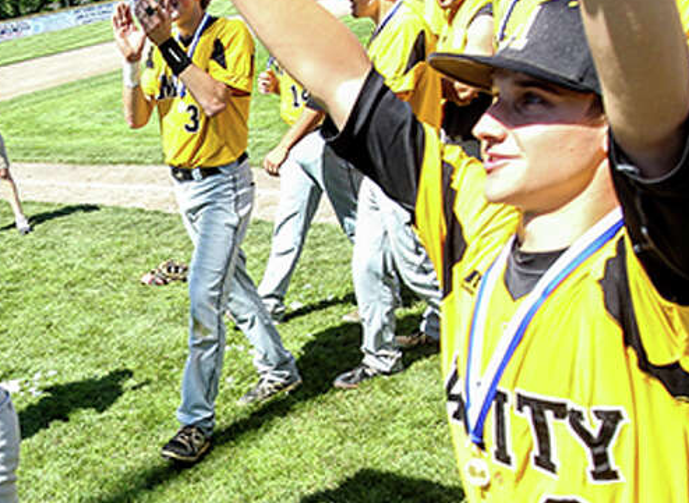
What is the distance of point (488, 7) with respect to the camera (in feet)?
20.7

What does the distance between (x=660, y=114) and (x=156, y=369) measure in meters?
6.50

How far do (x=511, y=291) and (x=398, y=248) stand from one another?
4.79m

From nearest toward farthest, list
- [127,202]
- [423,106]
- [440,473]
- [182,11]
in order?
[423,106], [440,473], [182,11], [127,202]

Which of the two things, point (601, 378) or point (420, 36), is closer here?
point (601, 378)

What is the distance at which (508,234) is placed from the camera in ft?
7.36

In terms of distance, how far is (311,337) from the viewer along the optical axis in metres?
7.87

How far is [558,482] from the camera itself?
2022mm

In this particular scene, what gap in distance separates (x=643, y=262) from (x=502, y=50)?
1.68 feet

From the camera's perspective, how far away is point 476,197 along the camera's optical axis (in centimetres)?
233

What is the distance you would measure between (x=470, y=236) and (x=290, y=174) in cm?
562

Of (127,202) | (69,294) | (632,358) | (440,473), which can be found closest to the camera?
(632,358)

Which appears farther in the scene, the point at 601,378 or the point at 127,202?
the point at 127,202

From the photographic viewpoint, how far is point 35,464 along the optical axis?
6.35 metres

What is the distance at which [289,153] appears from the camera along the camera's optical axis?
7369 mm

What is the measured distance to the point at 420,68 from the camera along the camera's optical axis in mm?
4537

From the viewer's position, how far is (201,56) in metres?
6.53

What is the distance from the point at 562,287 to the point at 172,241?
9442mm

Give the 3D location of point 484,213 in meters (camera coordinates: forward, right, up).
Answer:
(2.31, 0.30, 0.08)

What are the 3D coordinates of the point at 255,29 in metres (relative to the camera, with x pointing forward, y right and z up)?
(2.35, -0.20, 0.49)

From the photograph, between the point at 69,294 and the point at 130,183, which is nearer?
the point at 69,294

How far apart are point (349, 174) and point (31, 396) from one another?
2.86m

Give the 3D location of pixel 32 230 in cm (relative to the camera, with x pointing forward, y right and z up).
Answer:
(1260, -384, 25)
